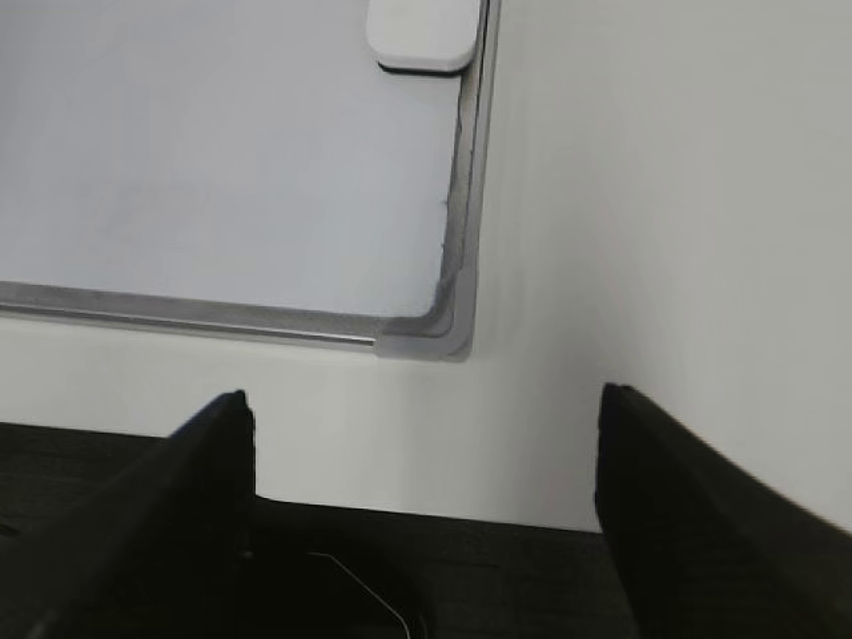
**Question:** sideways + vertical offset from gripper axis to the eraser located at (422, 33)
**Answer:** 6 mm to the right, 54 mm up.

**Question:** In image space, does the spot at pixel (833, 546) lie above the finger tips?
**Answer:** No.

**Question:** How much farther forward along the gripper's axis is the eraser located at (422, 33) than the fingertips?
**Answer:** About 312 mm.

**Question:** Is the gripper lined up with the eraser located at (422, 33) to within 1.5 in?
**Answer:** no

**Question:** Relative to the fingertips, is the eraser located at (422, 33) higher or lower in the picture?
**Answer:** Higher.

